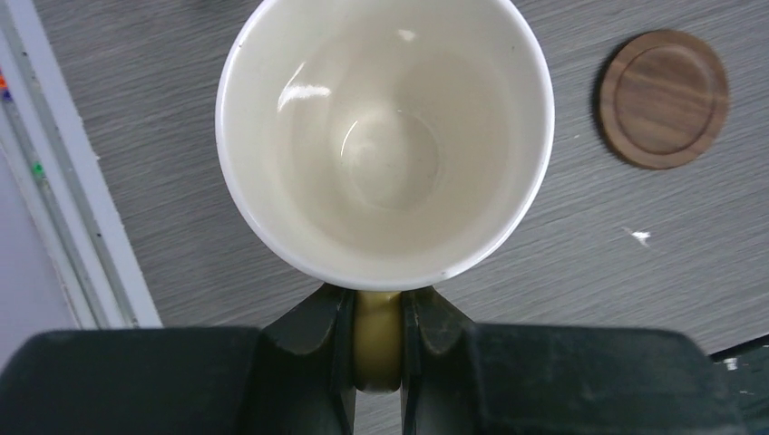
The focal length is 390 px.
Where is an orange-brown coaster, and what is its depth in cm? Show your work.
Position in the image: (663, 86)
Edge pixels: (664, 30), (664, 169)
Apparent size = 169 − 30 = 139 px
Physical size ≈ 8.9 cm
Depth = focal length × physical size ÷ apparent size = 390 × 8.9 ÷ 139 = 25.0 cm
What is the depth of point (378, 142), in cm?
13.8
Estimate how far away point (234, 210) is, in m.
0.248
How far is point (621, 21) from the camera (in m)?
0.252
